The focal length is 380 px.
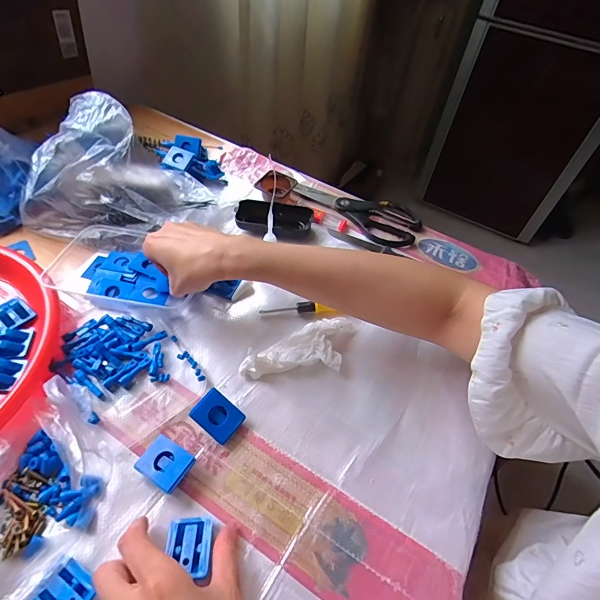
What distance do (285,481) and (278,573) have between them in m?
0.067

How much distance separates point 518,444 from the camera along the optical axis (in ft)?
1.069

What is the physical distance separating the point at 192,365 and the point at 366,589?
0.250 metres

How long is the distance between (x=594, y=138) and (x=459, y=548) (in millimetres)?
2362

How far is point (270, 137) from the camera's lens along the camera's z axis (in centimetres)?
136.1

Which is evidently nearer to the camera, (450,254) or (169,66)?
(450,254)

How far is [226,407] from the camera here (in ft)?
1.217

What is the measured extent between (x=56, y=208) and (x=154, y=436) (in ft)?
1.048

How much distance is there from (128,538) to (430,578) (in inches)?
9.27

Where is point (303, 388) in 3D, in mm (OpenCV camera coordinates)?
(4, 94, 409)

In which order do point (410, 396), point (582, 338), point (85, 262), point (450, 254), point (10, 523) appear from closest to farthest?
point (582, 338) < point (10, 523) < point (410, 396) < point (85, 262) < point (450, 254)

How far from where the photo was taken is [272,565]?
311 mm

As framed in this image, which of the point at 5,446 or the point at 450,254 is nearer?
the point at 5,446

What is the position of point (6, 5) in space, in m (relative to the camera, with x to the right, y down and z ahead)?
(-0.442, -0.444, 0.562)

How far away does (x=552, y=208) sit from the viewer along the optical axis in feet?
7.329

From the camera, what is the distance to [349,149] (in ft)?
5.465

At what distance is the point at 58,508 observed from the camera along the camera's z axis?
0.326 metres

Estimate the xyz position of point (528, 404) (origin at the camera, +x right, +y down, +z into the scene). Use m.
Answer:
(0.192, 0.087, 0.320)

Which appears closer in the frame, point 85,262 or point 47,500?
point 47,500

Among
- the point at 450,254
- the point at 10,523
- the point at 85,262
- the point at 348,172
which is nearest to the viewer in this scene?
the point at 10,523

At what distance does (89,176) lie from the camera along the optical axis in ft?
1.545

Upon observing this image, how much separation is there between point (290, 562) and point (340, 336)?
8.75 inches

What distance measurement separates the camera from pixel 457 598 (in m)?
0.309
